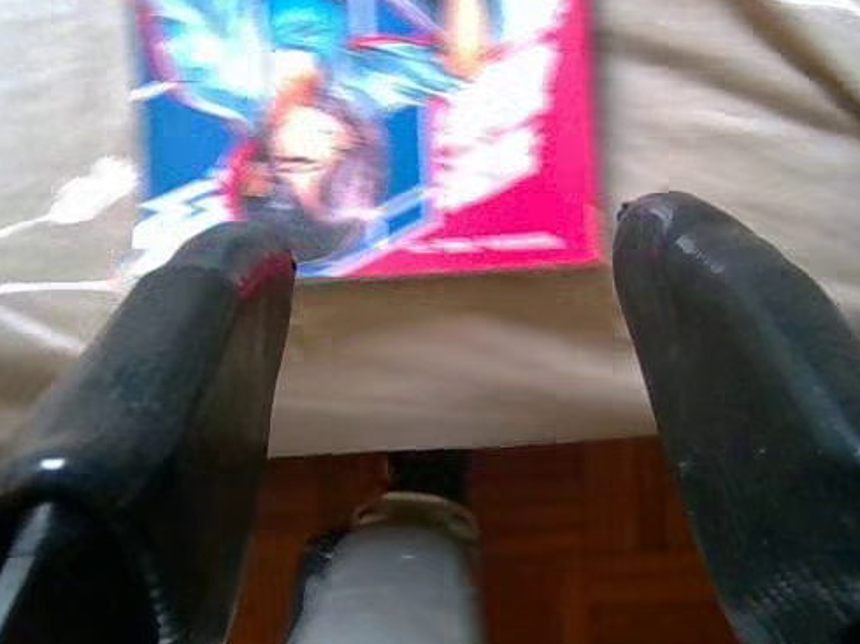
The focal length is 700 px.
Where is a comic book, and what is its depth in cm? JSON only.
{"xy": [364, 83], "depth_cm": 21.9}
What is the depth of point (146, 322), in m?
0.06
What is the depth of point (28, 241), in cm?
23.8
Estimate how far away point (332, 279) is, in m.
0.22
